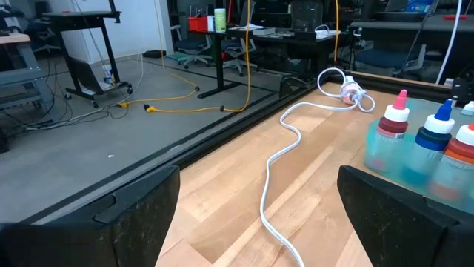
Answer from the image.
Q: Depth of the white cap at (x=438, y=126) from the viewer?
A: Roughly 29.4 centimeters
Q: Give the lateral move that would center the gripper on the white cap at (x=438, y=126).
A: Right by 23.7 centimeters
